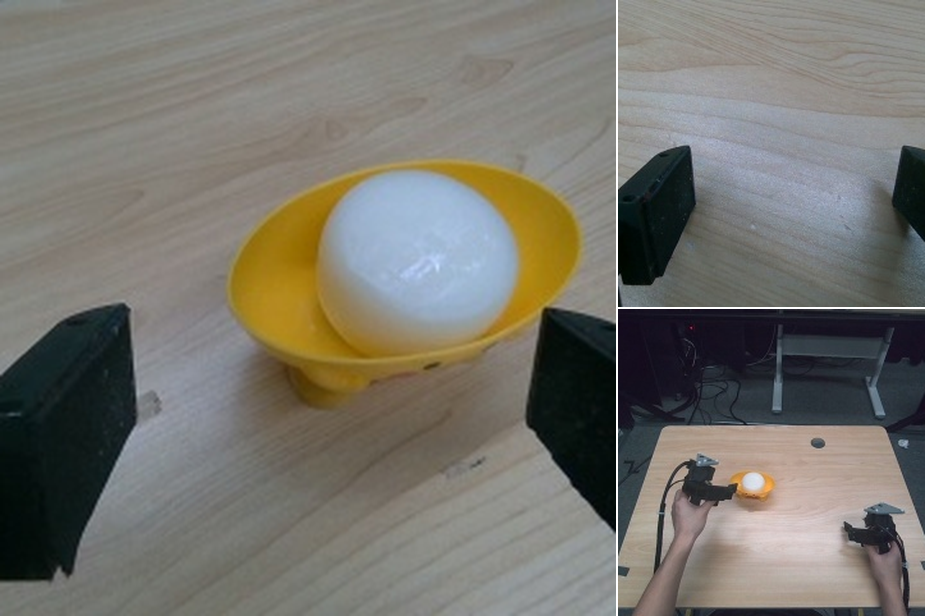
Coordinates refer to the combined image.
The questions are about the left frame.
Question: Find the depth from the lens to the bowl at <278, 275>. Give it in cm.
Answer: Estimated at 20cm.

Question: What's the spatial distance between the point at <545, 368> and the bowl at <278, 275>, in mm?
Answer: I'd say 119mm.

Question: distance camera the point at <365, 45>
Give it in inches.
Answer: The camera is 13in from the point at <365, 45>.

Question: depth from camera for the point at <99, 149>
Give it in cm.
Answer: Estimated at 27cm.

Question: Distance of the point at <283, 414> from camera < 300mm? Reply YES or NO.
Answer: YES

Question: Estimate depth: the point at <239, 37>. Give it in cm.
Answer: 32cm.

